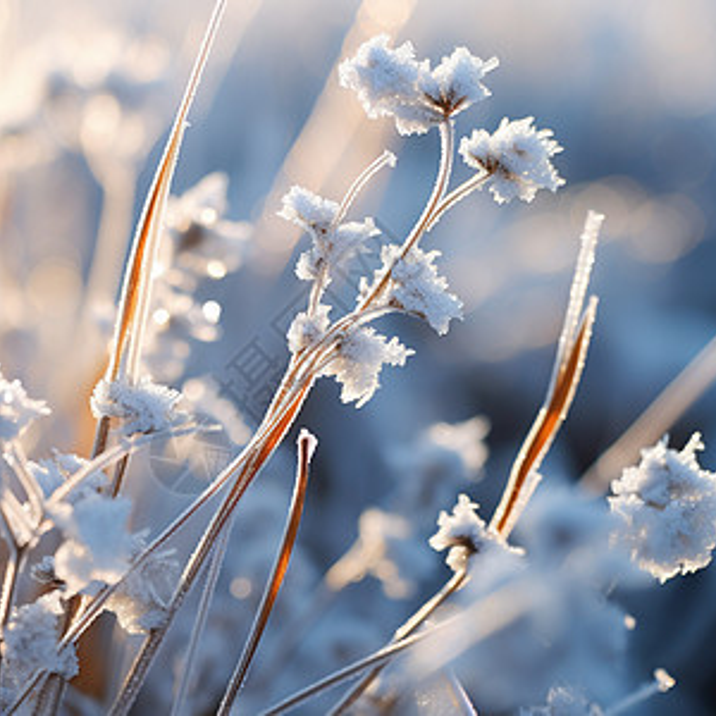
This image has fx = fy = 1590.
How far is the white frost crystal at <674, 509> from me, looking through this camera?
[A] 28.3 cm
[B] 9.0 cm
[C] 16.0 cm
C

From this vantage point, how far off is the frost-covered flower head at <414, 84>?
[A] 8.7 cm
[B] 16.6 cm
B

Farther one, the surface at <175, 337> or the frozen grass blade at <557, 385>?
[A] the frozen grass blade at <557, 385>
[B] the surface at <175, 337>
B

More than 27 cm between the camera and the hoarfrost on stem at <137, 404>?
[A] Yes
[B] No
B

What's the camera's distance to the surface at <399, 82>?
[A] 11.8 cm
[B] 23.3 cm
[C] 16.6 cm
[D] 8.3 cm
C

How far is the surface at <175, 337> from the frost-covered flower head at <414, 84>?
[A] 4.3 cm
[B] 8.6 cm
B

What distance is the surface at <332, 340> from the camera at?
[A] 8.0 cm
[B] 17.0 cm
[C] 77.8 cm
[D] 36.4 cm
B

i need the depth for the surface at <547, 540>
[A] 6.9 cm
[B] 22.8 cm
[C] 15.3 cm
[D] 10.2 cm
C

